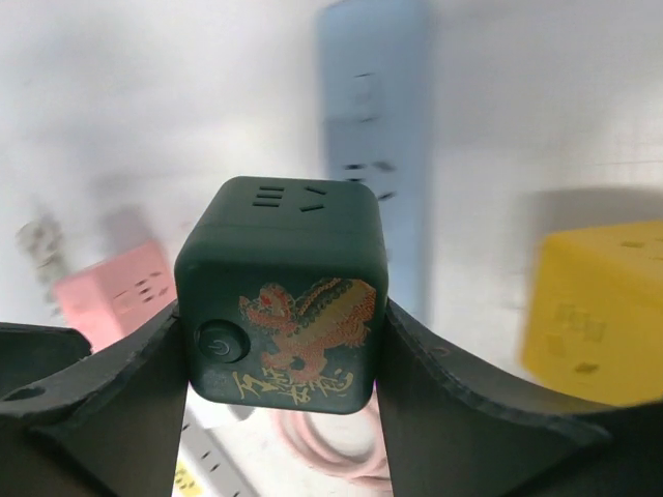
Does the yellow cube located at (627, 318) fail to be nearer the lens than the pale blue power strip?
no
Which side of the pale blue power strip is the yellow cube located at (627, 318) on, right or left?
right
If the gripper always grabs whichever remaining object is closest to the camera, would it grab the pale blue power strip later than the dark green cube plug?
yes
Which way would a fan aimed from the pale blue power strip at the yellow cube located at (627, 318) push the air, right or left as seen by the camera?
right
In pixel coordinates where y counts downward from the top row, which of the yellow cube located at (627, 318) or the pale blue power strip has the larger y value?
the yellow cube
